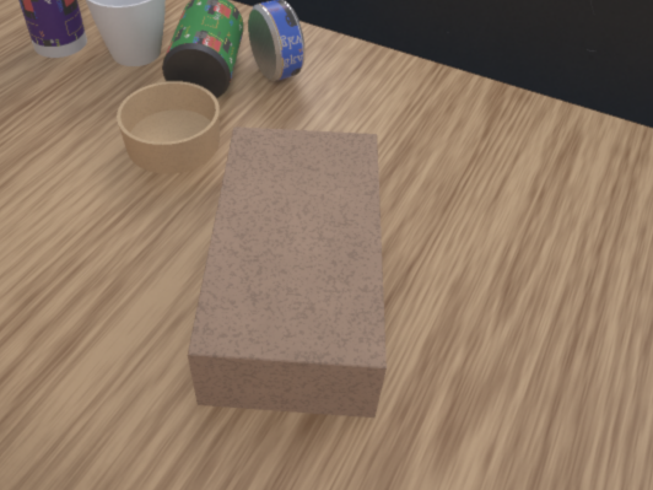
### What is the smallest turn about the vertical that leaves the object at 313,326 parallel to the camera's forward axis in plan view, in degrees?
2 degrees

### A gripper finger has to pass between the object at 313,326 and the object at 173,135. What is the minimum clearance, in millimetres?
42 millimeters

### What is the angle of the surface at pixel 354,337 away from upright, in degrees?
90 degrees

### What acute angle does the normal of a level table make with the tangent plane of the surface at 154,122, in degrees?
89 degrees

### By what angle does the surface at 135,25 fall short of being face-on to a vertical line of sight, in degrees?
81 degrees

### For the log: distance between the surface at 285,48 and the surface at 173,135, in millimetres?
151 millimeters

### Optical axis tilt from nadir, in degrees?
40 degrees

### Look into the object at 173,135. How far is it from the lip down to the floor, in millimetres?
33 millimeters

